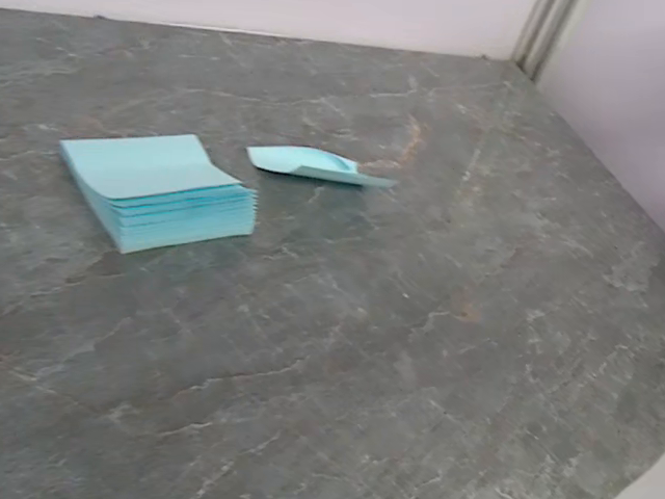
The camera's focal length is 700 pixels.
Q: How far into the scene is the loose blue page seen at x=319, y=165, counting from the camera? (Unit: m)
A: The depth is 0.523 m.
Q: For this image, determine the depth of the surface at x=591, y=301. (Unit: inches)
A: 21.2 in.
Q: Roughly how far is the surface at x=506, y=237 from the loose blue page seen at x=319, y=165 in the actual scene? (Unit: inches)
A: I'd say 6.1 in.
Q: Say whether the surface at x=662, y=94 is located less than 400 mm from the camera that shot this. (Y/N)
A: N
